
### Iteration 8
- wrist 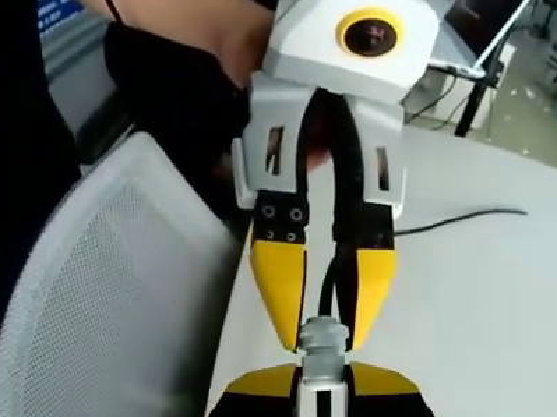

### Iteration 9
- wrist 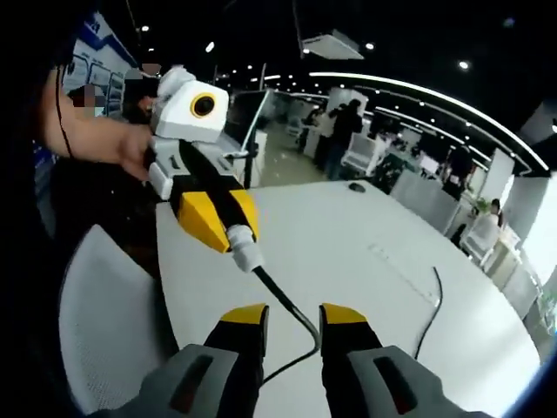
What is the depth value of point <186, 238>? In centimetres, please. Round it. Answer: 42 cm
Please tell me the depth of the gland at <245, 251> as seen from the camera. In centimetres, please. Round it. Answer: 12 cm
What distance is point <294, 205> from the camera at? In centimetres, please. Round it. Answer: 68 cm
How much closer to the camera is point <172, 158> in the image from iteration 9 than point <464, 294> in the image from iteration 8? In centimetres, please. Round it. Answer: 17 cm
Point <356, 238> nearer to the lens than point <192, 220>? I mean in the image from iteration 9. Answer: nope
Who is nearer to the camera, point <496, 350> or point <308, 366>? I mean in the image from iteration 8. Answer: point <308, 366>
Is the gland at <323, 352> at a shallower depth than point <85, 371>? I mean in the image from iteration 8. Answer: yep
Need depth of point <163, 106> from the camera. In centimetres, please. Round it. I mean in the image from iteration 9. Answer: 12 cm
